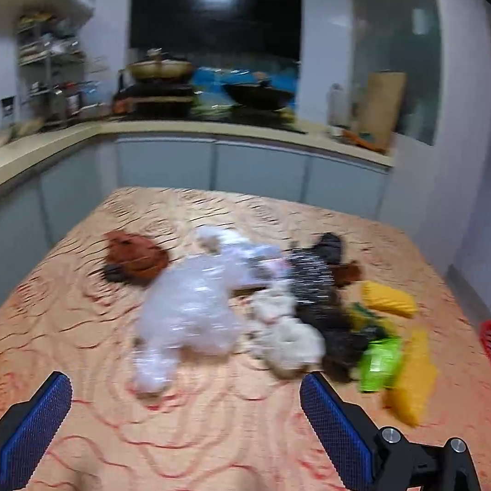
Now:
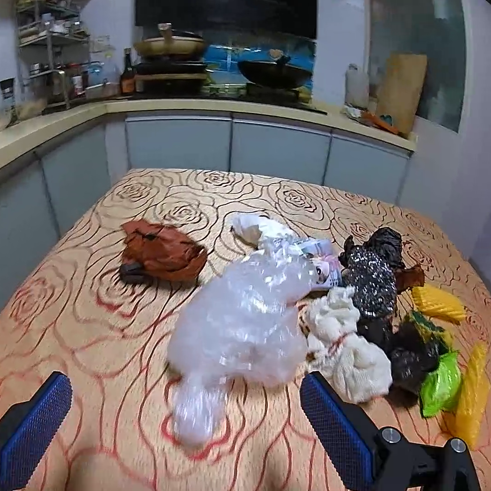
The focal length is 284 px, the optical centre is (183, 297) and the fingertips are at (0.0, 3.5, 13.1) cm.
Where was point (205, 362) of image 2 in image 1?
[158, 332]
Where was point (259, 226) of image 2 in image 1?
[219, 235]
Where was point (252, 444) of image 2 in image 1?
[199, 401]
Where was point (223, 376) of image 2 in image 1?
[173, 343]
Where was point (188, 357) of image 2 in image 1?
[146, 328]
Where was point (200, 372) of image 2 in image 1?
[155, 339]
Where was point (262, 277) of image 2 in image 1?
[203, 268]
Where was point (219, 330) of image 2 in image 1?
[170, 309]
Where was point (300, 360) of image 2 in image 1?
[239, 335]
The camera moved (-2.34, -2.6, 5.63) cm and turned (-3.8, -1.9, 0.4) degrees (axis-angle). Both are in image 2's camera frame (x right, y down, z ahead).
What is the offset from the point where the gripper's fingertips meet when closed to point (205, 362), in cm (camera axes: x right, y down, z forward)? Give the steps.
Same point in image 1: (158, 332)
Lens distortion: small
Corrected for the turn = (158, 332) rotated by (3.8, 1.9, -0.4) degrees = (168, 313)
Shift in y = 313 - 362 = -49 px
Pixels from centre = 313 - 297 = 16 px
Depth = (focal length * move down - pixels from centre * move ahead) / shift = (284 * (-2.6) - 16 * 5.63) / (-49) = (-738.4 - 90.08) / (-49) = -828.48 / (-49) = 16.9 cm
Right of the camera = (x - centre x) * depth / focal length = (205 - 183) * 16.9 / 284 = 1.3 cm
Down from the camera = (y - centre y) * depth / focal length = (362 - 297) * 16.9 / 284 = 3.9 cm
From the fingertips = (right, down, depth) - fingertips = (1.3, 3.9, 16.9) - (0.0, 3.5, 13.1) = (1.3, 0.4, 3.8) cm
Would the fingertips close on that exact spot? no
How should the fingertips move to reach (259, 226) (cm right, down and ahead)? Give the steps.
Same point in image 1: (219, 235)
Lens distortion: too large to triangulate
Depth ≈ 28.4 cm
Right of the camera ≈ 8.0 cm
Down from the camera ≈ -7.4 cm
From the fingertips = (right, down, depth) - fingertips = (8.0, -7.4, 28.4) - (0.0, 3.5, 13.1) = (8.0, -10.9, 15.3) cm
Would the fingertips close on that exact spot? no
